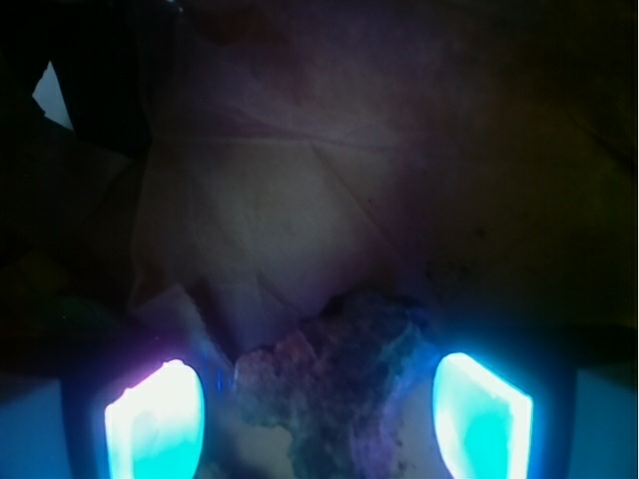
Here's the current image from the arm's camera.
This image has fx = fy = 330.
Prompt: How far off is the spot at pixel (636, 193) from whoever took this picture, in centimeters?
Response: Around 8.5 cm.

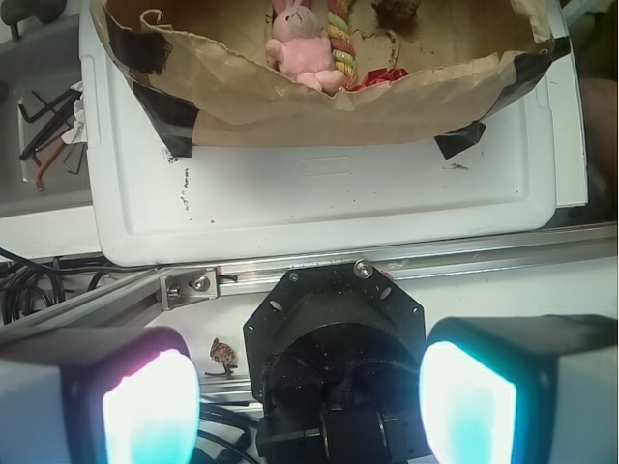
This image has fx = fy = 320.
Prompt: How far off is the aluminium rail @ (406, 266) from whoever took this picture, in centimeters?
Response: Around 29.4 cm.

